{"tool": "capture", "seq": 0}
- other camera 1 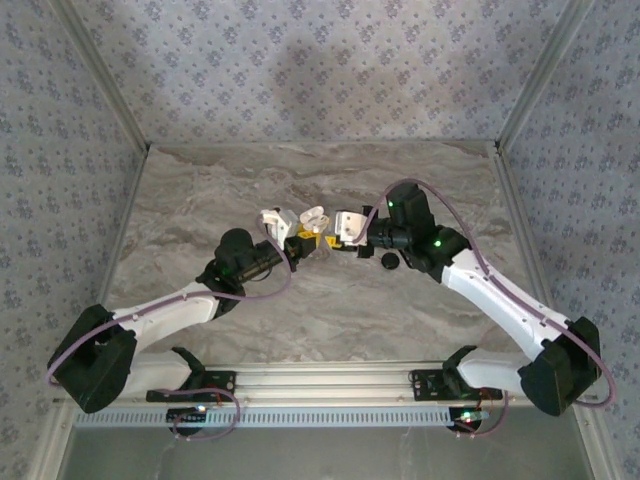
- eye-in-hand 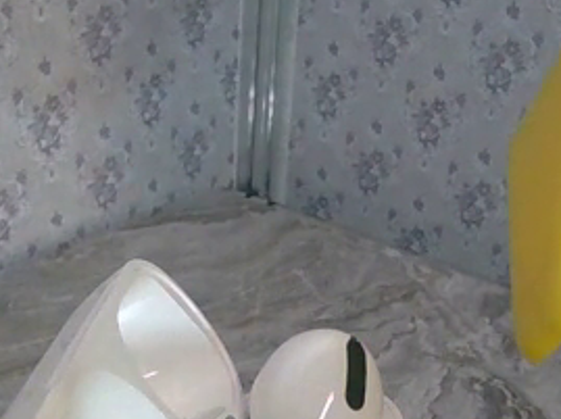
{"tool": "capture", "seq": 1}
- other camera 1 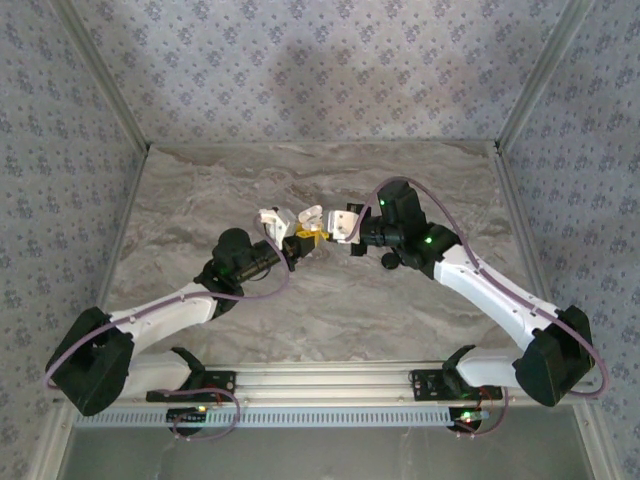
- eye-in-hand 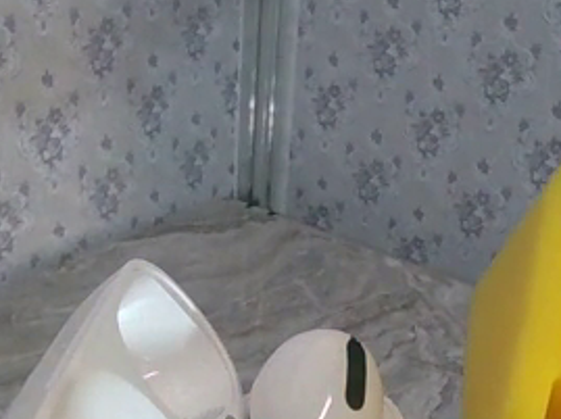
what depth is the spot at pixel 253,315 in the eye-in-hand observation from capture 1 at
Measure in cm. 62.8 cm
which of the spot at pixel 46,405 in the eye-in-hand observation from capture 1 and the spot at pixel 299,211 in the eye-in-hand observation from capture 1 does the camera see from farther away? the spot at pixel 299,211 in the eye-in-hand observation from capture 1
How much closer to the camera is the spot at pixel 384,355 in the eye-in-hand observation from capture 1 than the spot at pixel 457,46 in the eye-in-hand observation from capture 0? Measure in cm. 14.9 cm
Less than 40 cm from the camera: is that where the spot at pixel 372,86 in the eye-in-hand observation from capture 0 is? no
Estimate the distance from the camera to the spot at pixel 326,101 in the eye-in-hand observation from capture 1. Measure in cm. 84.9 cm
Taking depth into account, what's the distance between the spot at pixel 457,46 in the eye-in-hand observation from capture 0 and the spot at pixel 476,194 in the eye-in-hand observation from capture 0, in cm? 13.5 cm
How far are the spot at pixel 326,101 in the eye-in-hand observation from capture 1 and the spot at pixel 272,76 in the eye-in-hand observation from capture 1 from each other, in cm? 6.4 cm
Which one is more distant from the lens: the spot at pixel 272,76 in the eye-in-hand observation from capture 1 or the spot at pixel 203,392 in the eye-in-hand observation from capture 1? the spot at pixel 272,76 in the eye-in-hand observation from capture 1
